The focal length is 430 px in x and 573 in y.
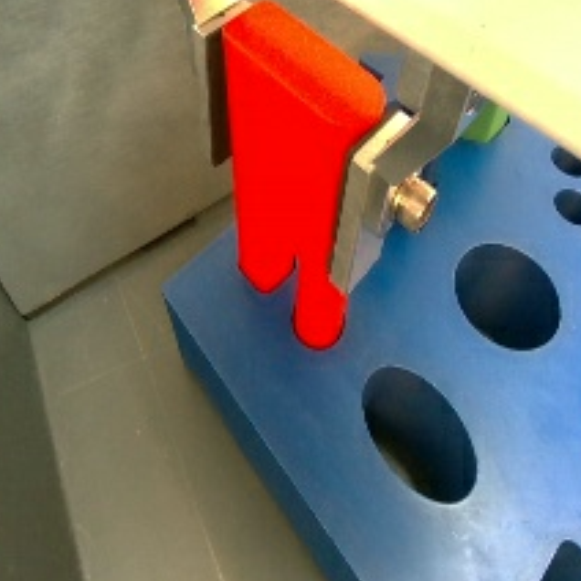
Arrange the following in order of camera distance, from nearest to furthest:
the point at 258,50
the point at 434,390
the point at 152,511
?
the point at 258,50
the point at 434,390
the point at 152,511

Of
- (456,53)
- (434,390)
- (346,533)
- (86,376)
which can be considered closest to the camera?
(456,53)

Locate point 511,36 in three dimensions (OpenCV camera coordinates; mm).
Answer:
(32, -28, 64)

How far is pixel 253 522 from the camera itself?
19.3 centimetres

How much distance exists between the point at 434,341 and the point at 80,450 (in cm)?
17.2

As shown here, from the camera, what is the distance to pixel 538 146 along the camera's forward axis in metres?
0.232

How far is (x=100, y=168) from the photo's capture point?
247 mm

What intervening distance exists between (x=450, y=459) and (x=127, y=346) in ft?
0.553

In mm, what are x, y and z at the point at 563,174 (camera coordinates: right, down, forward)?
(135, -44, 222)

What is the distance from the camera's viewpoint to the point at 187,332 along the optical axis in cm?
19.2

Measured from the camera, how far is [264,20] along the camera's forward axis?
13.1 centimetres

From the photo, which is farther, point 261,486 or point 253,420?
point 261,486

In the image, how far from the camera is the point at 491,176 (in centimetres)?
22.5

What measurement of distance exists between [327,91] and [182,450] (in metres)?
0.149

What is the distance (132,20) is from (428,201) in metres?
0.216

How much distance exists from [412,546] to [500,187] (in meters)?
0.143

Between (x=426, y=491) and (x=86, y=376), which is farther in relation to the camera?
(x=86, y=376)

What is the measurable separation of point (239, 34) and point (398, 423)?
0.149m

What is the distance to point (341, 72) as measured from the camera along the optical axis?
0.395 ft

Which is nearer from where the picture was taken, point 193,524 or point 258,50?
point 258,50

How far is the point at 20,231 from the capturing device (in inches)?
9.16

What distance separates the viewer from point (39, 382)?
224 millimetres

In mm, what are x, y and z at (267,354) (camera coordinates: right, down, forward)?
(-10, 20, 178)
